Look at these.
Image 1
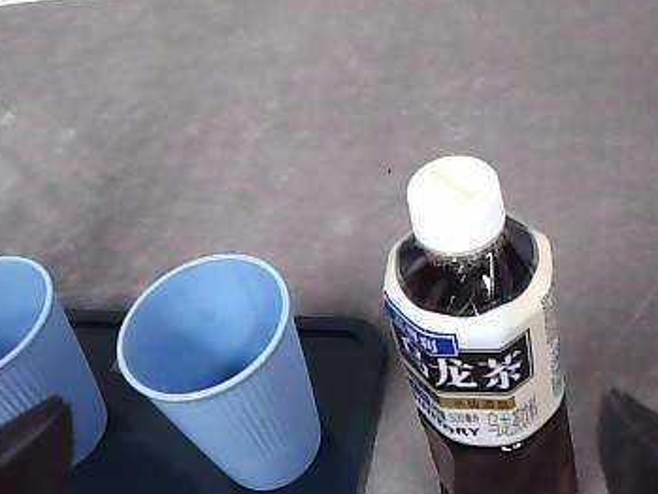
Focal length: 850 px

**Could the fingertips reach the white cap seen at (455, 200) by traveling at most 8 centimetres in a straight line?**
nope

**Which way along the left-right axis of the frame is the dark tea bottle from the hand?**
right

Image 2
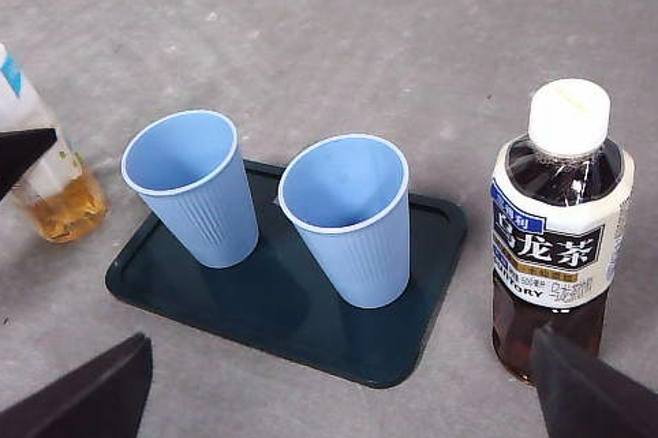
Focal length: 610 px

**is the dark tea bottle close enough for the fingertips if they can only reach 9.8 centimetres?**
nope

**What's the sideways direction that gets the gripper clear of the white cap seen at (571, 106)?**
left

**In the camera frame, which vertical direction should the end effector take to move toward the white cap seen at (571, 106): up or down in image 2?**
up

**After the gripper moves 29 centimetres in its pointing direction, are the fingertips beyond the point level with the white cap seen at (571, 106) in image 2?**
yep

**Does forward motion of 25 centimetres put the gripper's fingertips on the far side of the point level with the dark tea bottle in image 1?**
yep

